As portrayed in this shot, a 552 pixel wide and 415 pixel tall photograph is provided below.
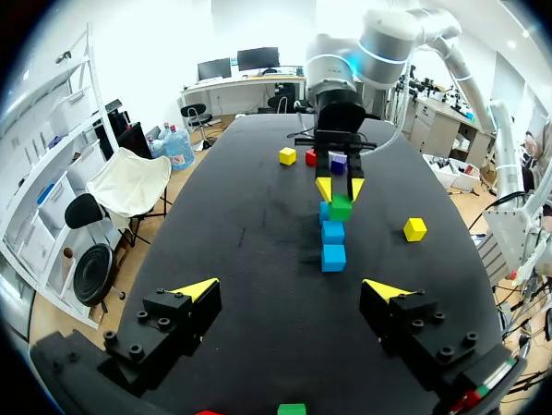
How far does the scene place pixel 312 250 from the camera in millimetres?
302

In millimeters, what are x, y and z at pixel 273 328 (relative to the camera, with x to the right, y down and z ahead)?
(-5, 158, 219)

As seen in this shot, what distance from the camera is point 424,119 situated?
4.741 feet

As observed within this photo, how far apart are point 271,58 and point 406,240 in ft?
9.934

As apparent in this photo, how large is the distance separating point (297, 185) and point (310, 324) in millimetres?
283

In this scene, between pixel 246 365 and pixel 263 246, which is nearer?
pixel 246 365

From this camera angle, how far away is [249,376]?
0.171 metres

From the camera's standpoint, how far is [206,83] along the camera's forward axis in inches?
90.56

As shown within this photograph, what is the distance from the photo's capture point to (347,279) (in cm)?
25.9

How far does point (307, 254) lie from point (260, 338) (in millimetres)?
147

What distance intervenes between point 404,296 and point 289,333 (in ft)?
0.640

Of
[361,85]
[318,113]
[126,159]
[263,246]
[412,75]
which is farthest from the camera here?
[361,85]

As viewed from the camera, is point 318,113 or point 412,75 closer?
point 318,113

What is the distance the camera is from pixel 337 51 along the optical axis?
272 millimetres

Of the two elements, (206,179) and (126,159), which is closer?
(206,179)

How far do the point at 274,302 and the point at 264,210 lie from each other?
17.8 cm

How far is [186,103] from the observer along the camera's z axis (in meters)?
2.483

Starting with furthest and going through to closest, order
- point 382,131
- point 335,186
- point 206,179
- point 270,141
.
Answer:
point 382,131 → point 270,141 → point 206,179 → point 335,186

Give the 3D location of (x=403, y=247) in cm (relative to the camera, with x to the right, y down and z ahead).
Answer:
(22.3, 6.9, 28.3)

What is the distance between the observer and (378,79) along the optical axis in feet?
0.888

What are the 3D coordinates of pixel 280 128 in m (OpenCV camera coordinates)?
(0.012, -0.277, 0.648)

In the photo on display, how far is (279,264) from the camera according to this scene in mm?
288

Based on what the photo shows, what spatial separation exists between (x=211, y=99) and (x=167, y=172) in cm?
245.0
